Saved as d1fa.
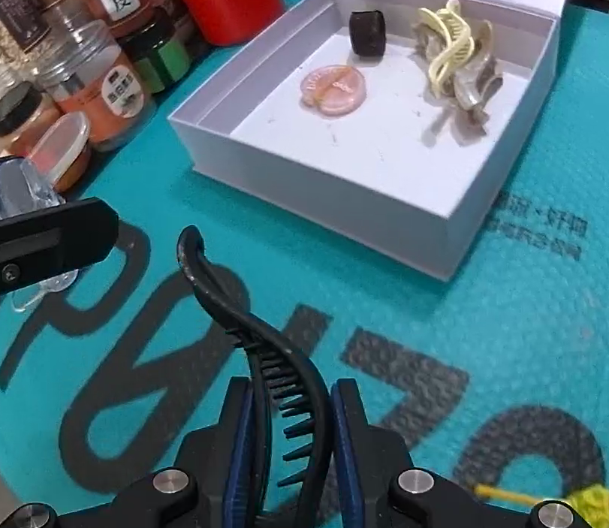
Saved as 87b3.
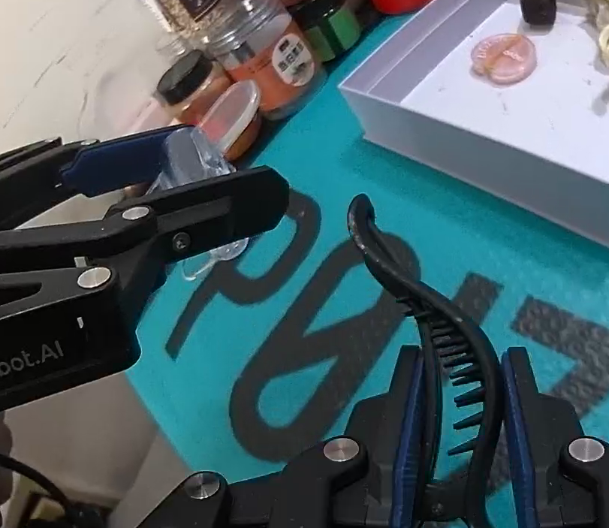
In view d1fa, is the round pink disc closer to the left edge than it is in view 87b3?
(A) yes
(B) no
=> A
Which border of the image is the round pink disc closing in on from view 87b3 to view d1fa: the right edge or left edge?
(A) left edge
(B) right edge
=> A
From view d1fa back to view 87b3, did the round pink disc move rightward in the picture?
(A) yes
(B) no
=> A
